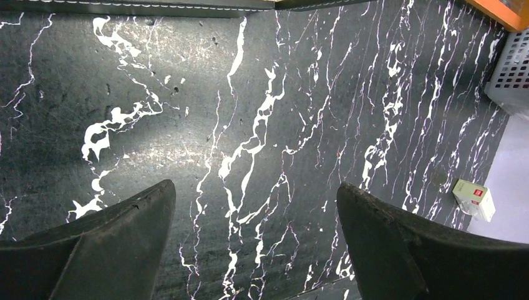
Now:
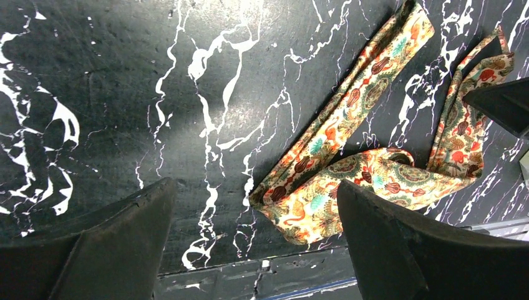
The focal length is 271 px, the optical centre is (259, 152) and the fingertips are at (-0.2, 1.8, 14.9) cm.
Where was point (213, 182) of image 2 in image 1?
[233, 249]
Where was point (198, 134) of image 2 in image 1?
[224, 215]
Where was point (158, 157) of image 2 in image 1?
[196, 237]
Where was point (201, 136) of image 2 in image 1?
[226, 216]
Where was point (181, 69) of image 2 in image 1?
[213, 173]
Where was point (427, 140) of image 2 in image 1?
[384, 189]
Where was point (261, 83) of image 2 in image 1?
[267, 172]
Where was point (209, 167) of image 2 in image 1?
[232, 238]
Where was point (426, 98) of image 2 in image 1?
[380, 160]
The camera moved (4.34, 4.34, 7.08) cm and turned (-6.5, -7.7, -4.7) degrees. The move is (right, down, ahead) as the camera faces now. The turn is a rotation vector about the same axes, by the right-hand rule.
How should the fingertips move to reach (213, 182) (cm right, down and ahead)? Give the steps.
Same point in image 1: (233, 249)
Lens distortion: small
Corrected for the turn = (233, 249) rotated by (6.5, 7.7, 4.7) degrees = (263, 214)
Disparity in x = 263 - 213 = 50 px
Pixels from centre = 263 - 259 = 4 px
Depth = (focal length * move right - pixels from centre * move ahead) / disparity = (271 * 4.34 - 4 * 7.08) / 50 = (1176.14 - 28.32) / 50 = 1147.82 / 50 = 23.0 cm
Right of the camera = (x - centre x) * depth / focal length = (213 - 259) * 23.0 / 271 = -3.9 cm
Down from the camera = (y - centre y) * depth / focal length = (182 - 152) * 23.0 / 271 = 2.5 cm
From the fingertips = (right, down, depth) - fingertips = (-3.9, 2.5, 23.0) - (-0.2, 1.8, 14.9) = (-3.7, 0.7, 8.1) cm
Would closing now pinch that exact spot? no
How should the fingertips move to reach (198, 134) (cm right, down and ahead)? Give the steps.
Same point in image 1: (224, 215)
Lens distortion: small
Corrected for the turn = (224, 215) rotated by (6.5, 7.7, 4.7) degrees = (257, 181)
Disparity in x = 257 - 198 = 59 px
Pixels from centre = 257 - 259 = -2 px
Depth = (focal length * move right - pixels from centre * move ahead) / disparity = (271 * 4.34 - (-2) * 7.08) / 59 = (1176.14 - (-14.16)) / 59 = 1190.3 / 59 = 20.2 cm
Right of the camera = (x - centre x) * depth / focal length = (198 - 259) * 20.2 / 271 = -4.5 cm
Down from the camera = (y - centre y) * depth / focal length = (134 - 152) * 20.2 / 271 = -1.3 cm
From the fingertips = (right, down, depth) - fingertips = (-4.5, -1.3, 20.2) - (-0.2, 1.8, 14.9) = (-4.3, -3.1, 5.3) cm
Would closing now pinch that exact spot? no
